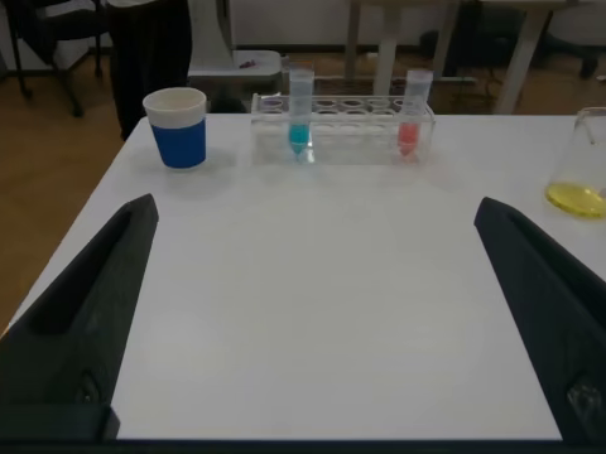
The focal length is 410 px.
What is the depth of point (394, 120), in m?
0.537
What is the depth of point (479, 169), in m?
0.557
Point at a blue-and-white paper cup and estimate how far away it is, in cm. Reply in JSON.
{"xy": [183, 150], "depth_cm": 52.7}
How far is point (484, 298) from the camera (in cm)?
38.2
